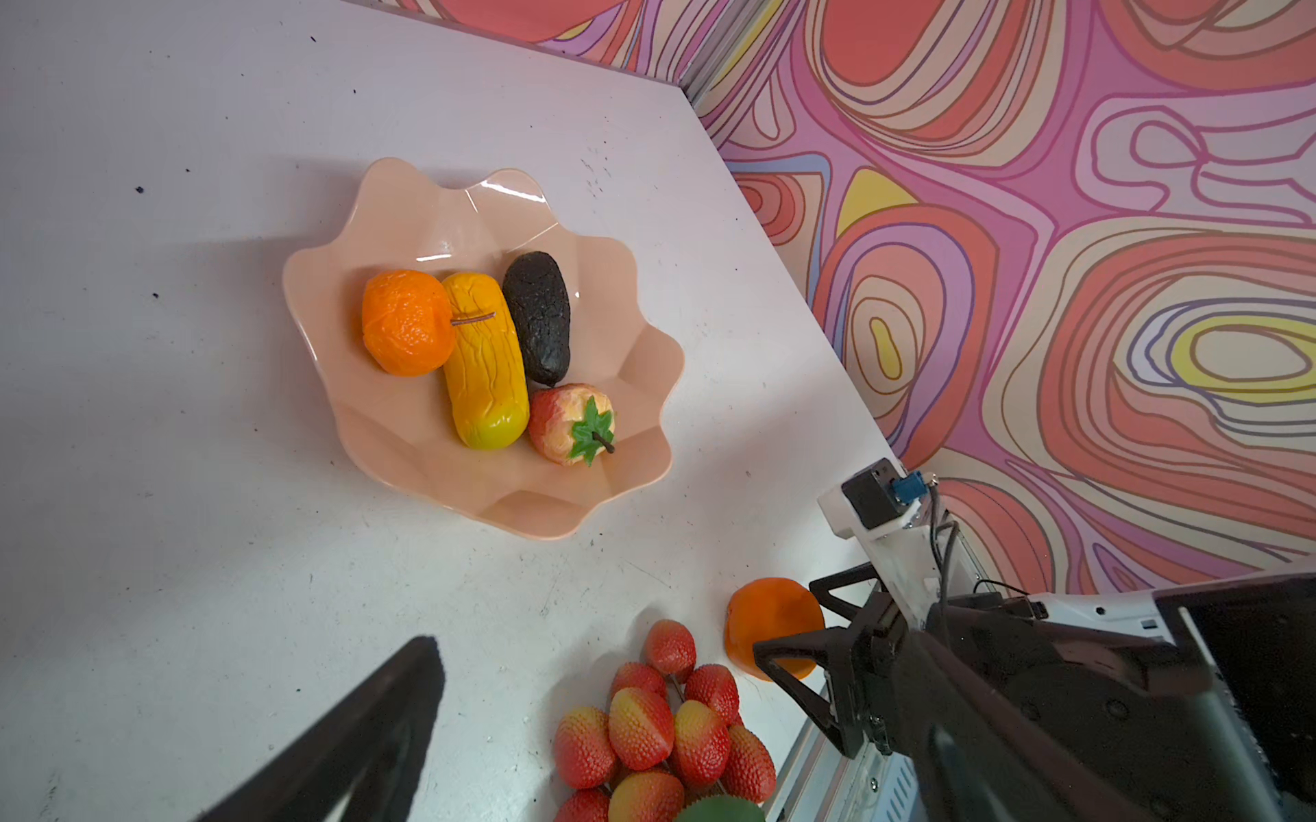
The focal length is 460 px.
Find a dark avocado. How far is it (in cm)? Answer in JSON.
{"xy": [532, 283], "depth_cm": 34.3}
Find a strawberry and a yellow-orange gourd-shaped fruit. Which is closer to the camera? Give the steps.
Strawberry: pixel (582, 751), depth ≈ 24.9 cm
Yellow-orange gourd-shaped fruit: pixel (486, 372), depth ≈ 29.2 cm
Compare the depths: 24.9 < 29.2
Closer to the camera: strawberry
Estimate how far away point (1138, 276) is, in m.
0.51
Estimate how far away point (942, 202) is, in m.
0.60
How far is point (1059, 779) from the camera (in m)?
0.06
